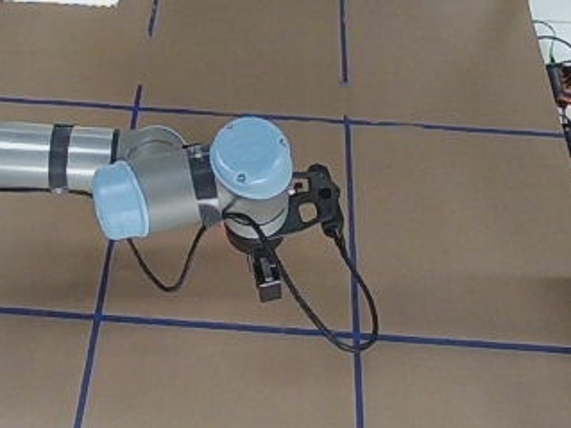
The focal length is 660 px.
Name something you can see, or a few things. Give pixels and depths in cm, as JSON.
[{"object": "orange connector block", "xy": [564, 74], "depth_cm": 138.7}]
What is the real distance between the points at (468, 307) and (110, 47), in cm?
82.0
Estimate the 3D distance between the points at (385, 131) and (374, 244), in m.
0.237
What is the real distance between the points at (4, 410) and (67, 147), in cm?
45.4
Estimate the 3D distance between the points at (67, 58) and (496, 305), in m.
0.904
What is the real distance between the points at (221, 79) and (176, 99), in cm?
10.0
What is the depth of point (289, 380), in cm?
97.0
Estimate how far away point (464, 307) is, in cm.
103.6
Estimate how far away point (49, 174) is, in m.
0.743
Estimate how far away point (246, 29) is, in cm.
137.6
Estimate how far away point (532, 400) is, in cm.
95.5
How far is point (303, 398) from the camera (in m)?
0.957
